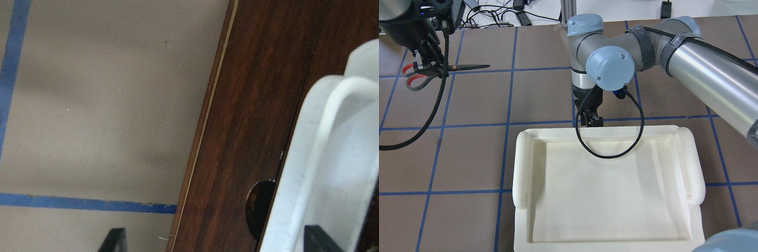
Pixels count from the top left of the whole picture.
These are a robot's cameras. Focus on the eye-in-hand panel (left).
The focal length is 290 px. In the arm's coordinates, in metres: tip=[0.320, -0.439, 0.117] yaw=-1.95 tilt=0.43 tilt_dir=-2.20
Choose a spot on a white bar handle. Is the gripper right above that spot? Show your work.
White bar handle: pixel (334, 163)
Where the gripper would land: (151, 166)
Error right in the image ≈ 0.038 m
Error up in the image ≈ 0.047 m
Image right, in the arm's axes = (cos(yaw), sin(yaw)) = (cos(-1.95), sin(-1.95)) = (-0.370, -0.929)
Image up, in the arm's axes = (-sin(yaw), cos(yaw)) = (0.929, -0.370)
Move = error right × image right + error up × image up = 0.038 × (-0.370, -0.929) + 0.047 × (0.929, -0.370) = (0.030, -0.053) m
New position = tip + move = (0.320, -0.439) + (0.030, -0.053) = (0.350, -0.492) m
Length of the move = √(0.030² + (-0.053)²) = 0.061 m
Lined up (within 0.02 m)? 0.061 ≥ 0.02, so no
